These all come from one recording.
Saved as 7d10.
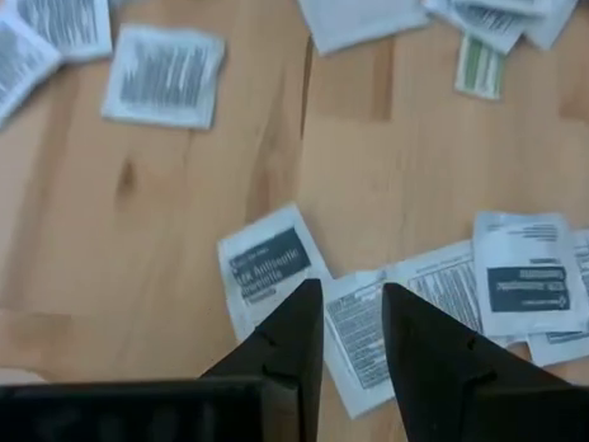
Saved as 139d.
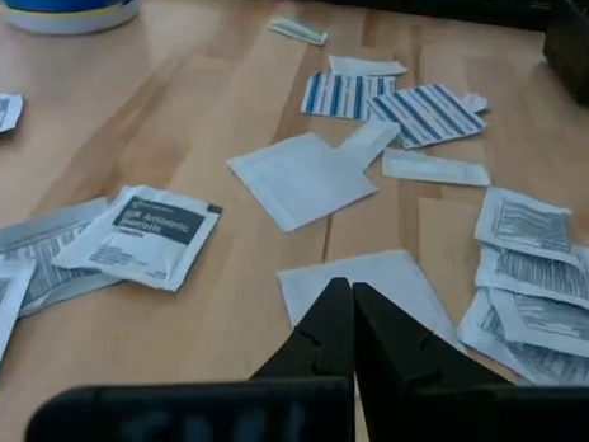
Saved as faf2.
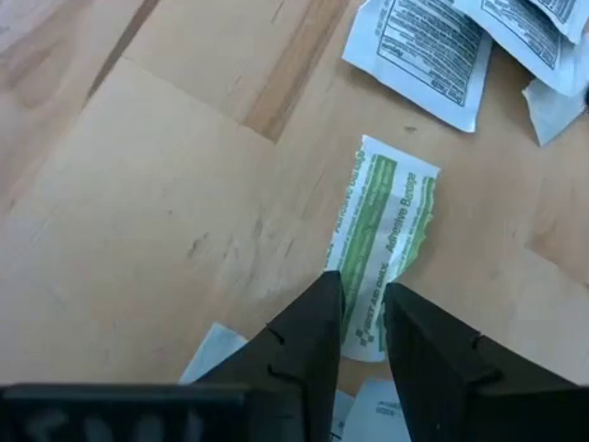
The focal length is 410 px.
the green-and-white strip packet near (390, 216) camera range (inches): 4.3
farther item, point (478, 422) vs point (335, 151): point (335, 151)
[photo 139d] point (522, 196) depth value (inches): 8.7
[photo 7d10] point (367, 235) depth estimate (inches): 7.7
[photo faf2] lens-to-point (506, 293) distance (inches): 4.8
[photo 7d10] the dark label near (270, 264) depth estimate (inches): 7.5
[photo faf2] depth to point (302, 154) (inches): 4.3
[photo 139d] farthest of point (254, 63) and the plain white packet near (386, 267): point (254, 63)
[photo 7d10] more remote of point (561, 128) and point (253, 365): point (561, 128)
